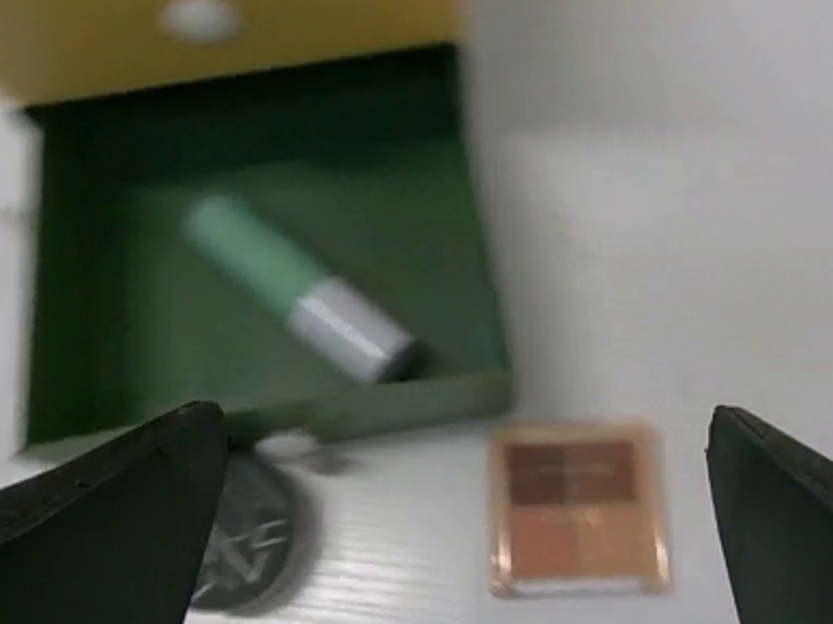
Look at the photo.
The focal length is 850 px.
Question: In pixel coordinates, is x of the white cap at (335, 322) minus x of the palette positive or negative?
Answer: negative

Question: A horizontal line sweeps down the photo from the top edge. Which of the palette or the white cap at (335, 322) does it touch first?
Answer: the white cap

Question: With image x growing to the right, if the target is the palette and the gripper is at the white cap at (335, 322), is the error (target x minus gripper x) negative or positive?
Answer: positive

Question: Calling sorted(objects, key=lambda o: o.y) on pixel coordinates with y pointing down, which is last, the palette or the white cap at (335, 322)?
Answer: the palette

